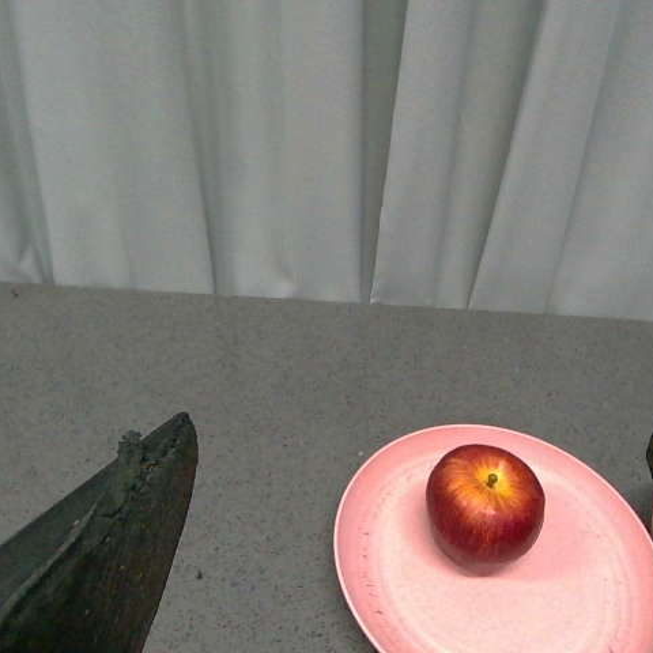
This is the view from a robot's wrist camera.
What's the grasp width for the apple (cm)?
8.0 centimeters

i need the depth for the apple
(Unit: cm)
35.3 centimeters

